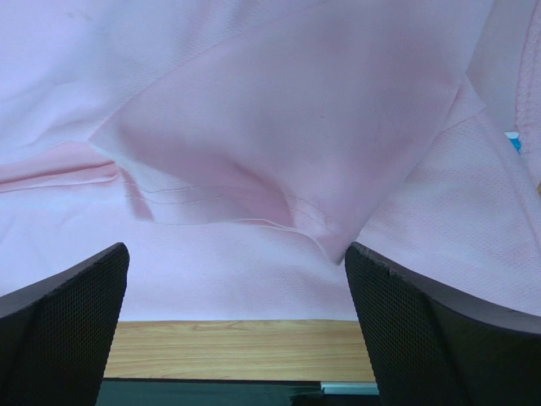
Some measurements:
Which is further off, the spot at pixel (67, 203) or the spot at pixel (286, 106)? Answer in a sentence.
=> Between the spot at pixel (67, 203) and the spot at pixel (286, 106), the object deeper in the scene is the spot at pixel (67, 203).
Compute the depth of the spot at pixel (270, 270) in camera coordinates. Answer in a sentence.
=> The camera is separated from the spot at pixel (270, 270) by 8.9 inches.
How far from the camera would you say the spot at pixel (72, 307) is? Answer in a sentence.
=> The spot at pixel (72, 307) is at a depth of 3.7 inches.
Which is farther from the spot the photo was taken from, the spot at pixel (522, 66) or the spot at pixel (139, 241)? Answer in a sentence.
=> Of the spot at pixel (522, 66) and the spot at pixel (139, 241), the one with the larger depth is the spot at pixel (139, 241).
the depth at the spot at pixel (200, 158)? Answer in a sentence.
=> The z-distance from the camera to the spot at pixel (200, 158) is 7.8 inches.
